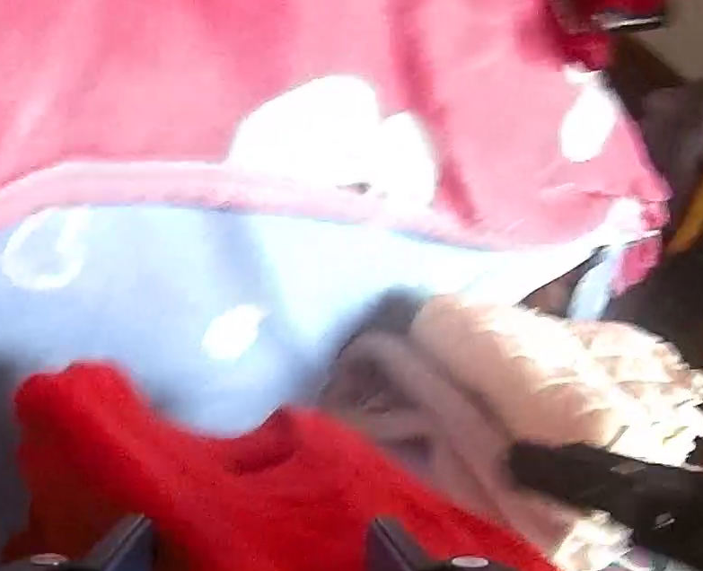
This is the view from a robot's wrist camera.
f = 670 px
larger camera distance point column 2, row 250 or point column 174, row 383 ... point column 174, row 383
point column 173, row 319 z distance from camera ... 320 mm
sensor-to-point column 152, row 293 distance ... 301 mm
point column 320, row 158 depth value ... 325 mm
